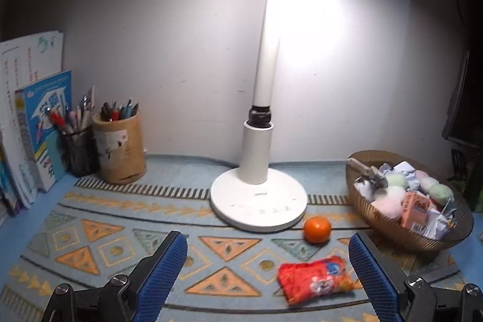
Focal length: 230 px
**Question:** Using top-left origin pixel coordinates, which of the red snack packet at (314, 279) or the white desk lamp has the minimum vertical coordinate?
**Answer:** The white desk lamp.

**Question:** If the gripper is at the image centre, which way, right or left, must it move in the image to reach the woven basket at (397, 232)?
**Answer:** Right.

**Question:** If you faced the camera, which of your ears, right or left, would be farther from the woven basket at (397, 232)?
**Answer:** Right.

